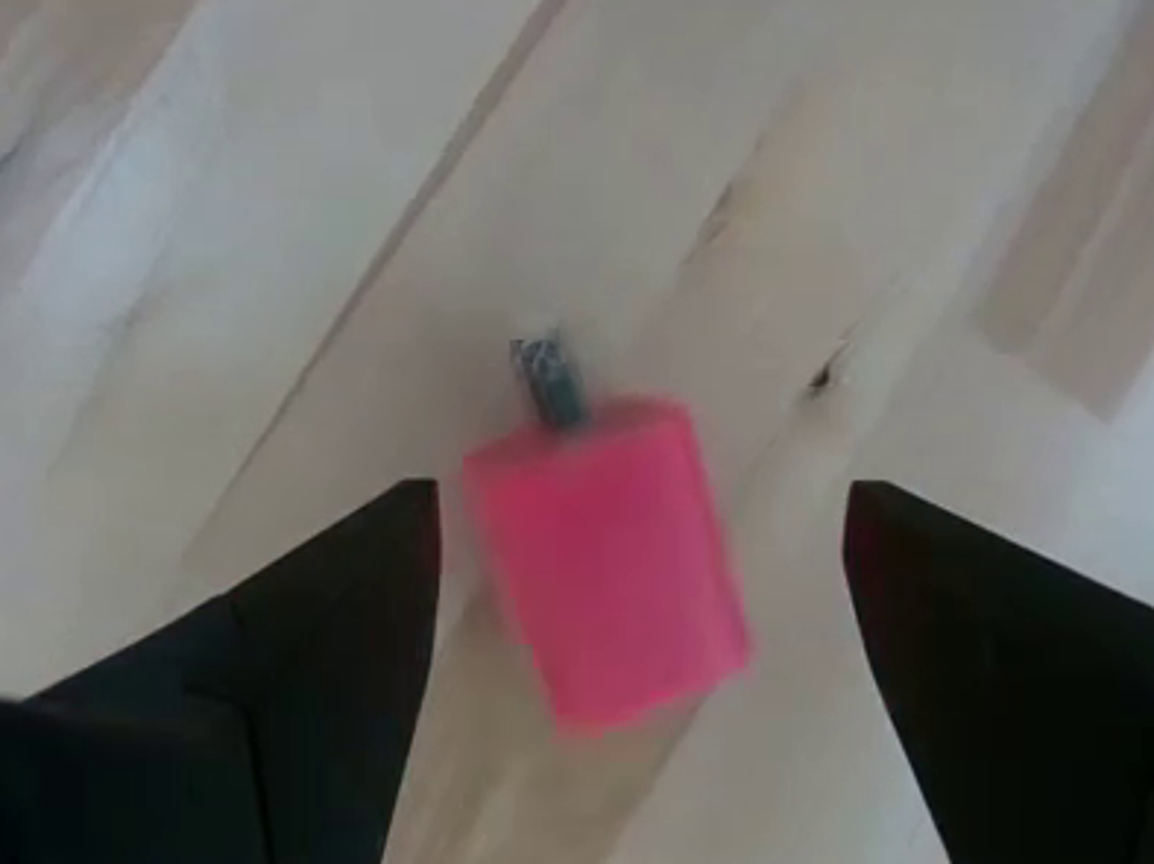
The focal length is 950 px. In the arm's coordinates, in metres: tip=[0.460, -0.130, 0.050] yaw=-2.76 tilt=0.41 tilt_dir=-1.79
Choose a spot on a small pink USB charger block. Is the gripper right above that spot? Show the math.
Small pink USB charger block: pixel (604, 560)
Going straight down, the gripper lands at: (595, 497)
Error right in the image: about 0.002 m
Error up in the image: about -0.009 m
Image right, in the arm's axes = (cos(yaw), sin(yaw)) = (cos(-2.76), sin(-2.76)) = (-0.928, -0.372)
Image up, in the arm's axes = (-sin(yaw), cos(yaw)) = (0.372, -0.928)
Move = error right * image right + error up * image up = 0.002 * (-0.928, -0.372) + (-0.009) * (0.372, -0.928) = (-0.005, 0.008) m
New position = tip + move = (0.460, -0.130) + (-0.005, 0.008) = (0.455, -0.122) m
Distance to move = sqrt((-0.005)^2 + 0.008^2) = 0.009 m
Lined up (within 0.02 m)? 0.009 < 0.02, so yes
